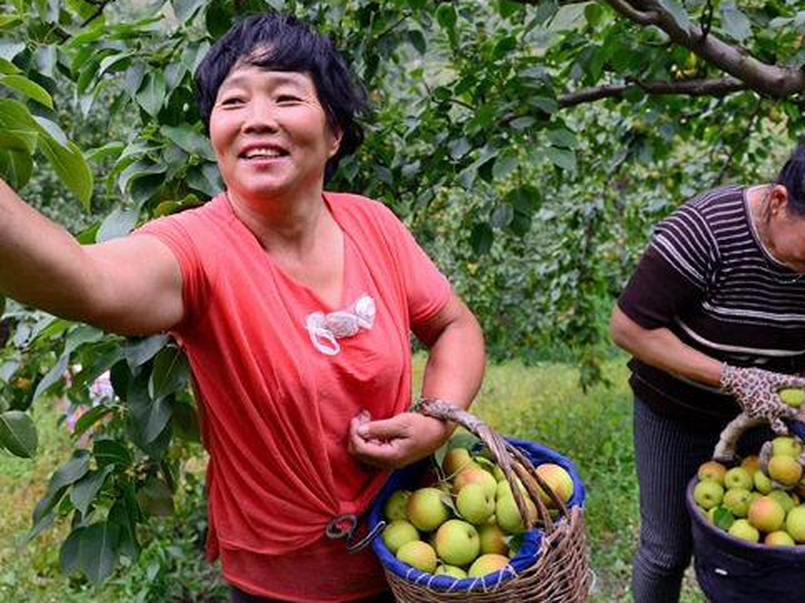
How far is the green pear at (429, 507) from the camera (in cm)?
131.2
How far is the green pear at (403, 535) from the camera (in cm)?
129.8
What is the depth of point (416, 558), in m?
1.240
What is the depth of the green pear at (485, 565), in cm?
122.3
